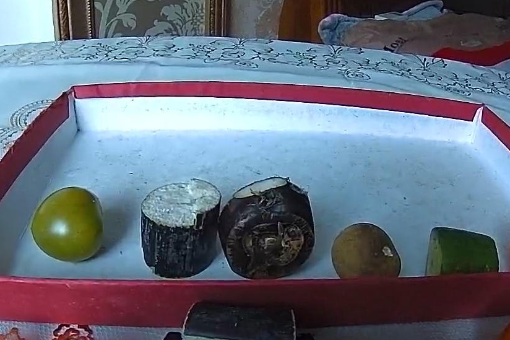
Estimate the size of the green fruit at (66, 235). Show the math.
Real size ≈ 3.3 cm
Endpoints: (66, 187), (66, 261)
Size in the image = 261 − 187 = 74 px
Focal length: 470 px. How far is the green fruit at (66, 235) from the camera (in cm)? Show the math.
Depth = focal length × real size ÷ size in the image = 470 × 3.3 ÷ 74 = 21.0 cm
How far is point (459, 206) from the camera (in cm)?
26.2
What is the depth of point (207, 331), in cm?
13.6
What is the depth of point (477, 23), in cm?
139.4
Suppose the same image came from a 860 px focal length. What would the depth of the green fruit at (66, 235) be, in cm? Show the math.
Depth = focal length × real size ÷ size in the image = 860 × 3.3 ÷ 74 = 38.4 cm
